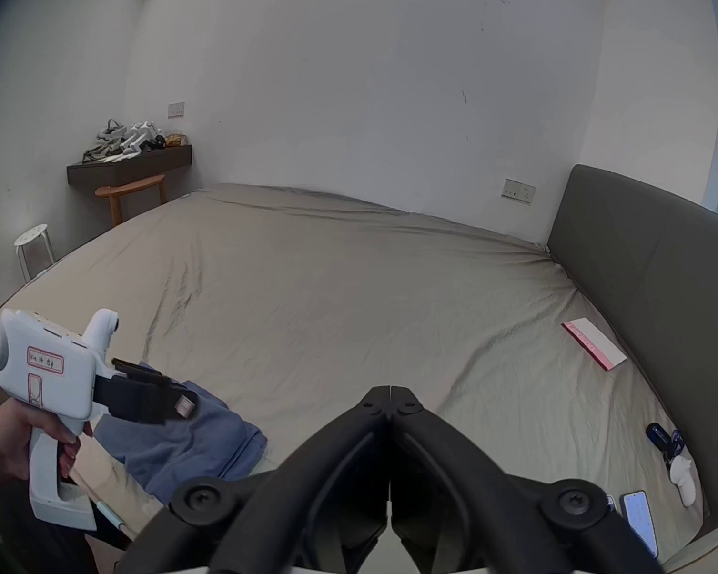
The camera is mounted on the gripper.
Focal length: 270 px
Compute the depth of pixel 562,415 in camera coordinates. Use mm. Answer in a sentence. Answer: Pixel 562,415 sits about 399 millimeters away.
Is pixel 355,154 nearer than 600 millimeters to the camera or not? Yes or no? Answer: No.
From the camera's point of view, how much farther is pixel 559,321 than pixel 464,377, in mm? Tell me briefly. Answer: 178 millimeters, approximately.
i need the depth for pixel 526,216
Use mm. Tell me briefly. Answer: Depth: 1230 millimeters.
